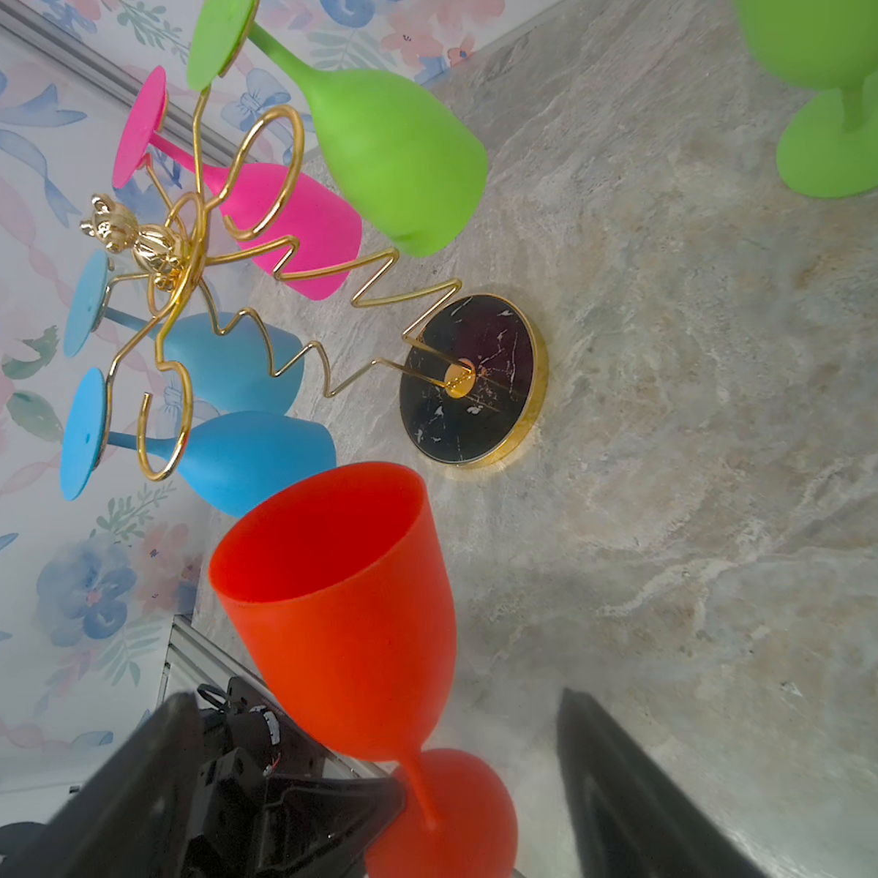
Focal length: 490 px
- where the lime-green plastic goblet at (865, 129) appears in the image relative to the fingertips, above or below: Above
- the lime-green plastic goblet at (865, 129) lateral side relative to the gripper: Right
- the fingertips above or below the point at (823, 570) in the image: Below
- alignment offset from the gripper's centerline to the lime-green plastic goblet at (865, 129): 30cm to the right and 11cm up
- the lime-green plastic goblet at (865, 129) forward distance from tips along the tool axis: 28cm
